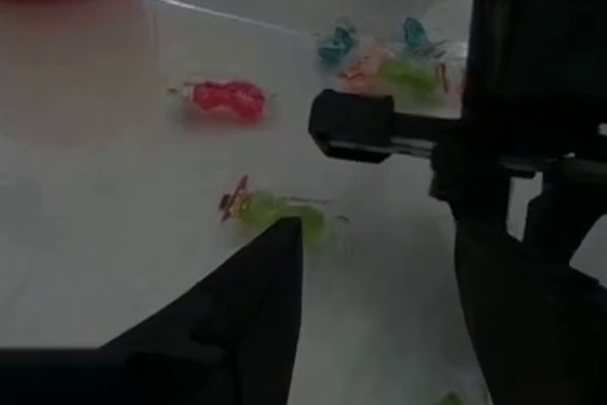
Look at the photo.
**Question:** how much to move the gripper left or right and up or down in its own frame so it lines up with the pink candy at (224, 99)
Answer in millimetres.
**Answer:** left 81 mm, down 27 mm

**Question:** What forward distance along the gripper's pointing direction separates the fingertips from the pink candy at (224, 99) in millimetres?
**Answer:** 230 mm

